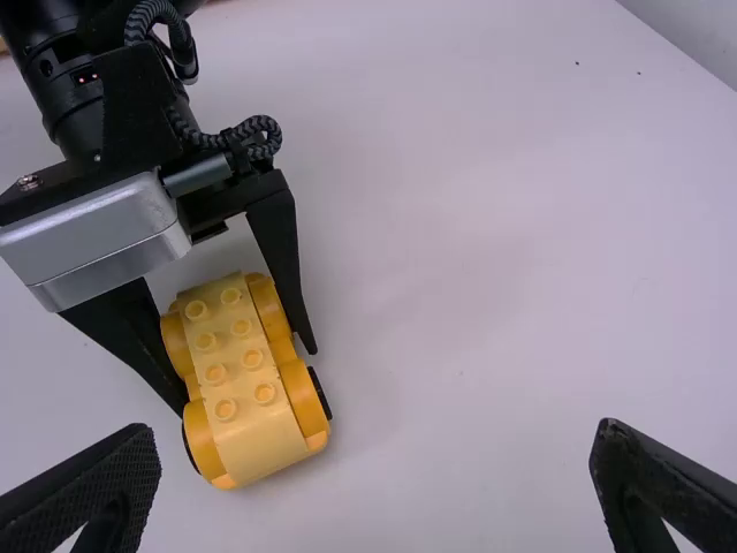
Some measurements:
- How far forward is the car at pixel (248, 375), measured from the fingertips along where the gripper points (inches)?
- 3.3 in
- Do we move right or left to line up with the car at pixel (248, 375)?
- left
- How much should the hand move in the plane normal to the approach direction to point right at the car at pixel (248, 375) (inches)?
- left by 2.1 in, down by 1.8 in
